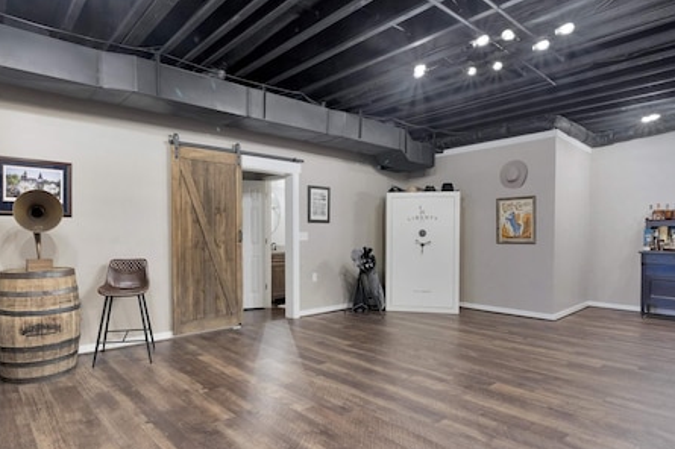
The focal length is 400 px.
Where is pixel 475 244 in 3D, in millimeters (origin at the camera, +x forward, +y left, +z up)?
(6402, -2081, -338)

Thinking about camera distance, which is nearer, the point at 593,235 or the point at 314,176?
the point at 314,176

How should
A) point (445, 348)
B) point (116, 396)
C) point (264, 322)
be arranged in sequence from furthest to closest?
point (264, 322) → point (445, 348) → point (116, 396)

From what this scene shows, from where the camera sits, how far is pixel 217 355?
3.60m

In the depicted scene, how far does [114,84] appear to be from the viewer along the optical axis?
128 inches

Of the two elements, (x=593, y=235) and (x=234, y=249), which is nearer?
(x=234, y=249)

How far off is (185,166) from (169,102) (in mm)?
816

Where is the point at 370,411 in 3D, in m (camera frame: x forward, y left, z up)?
(2.52, -0.20, -1.20)

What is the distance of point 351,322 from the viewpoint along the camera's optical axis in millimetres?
5169

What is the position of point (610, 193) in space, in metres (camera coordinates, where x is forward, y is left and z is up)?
(6.59, -4.12, 0.45)

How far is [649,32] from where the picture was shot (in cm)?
359

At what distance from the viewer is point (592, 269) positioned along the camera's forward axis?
6.69 m

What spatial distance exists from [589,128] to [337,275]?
14.4 feet

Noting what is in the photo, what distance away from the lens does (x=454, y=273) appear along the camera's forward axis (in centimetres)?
585

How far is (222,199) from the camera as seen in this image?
4.59m

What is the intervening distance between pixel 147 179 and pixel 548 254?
200 inches

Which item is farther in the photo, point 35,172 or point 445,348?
point 445,348

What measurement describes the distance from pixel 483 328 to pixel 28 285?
4677 mm

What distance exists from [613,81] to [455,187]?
8.14ft

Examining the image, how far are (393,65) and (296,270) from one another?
9.06 feet

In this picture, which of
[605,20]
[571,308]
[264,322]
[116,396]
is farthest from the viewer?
[571,308]

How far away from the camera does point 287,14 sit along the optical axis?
3211mm

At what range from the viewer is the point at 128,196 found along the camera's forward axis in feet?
12.8
